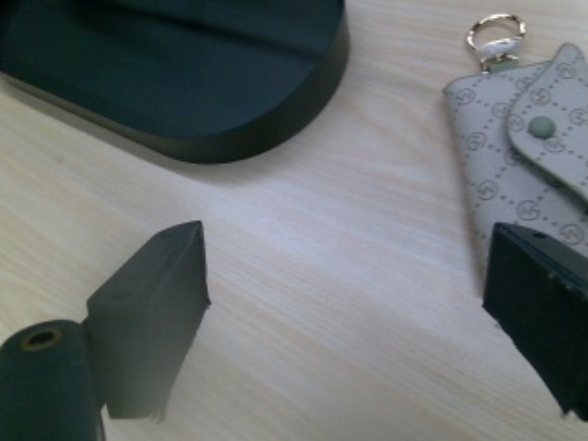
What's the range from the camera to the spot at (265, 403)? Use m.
Approximately 0.179 m
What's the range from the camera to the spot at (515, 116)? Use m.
Approximately 0.167 m
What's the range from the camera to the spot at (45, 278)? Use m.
Approximately 0.229 m
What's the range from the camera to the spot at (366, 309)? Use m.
Approximately 0.182 m
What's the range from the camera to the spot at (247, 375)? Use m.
Approximately 0.185 m
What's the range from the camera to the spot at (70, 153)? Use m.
Approximately 0.258 m
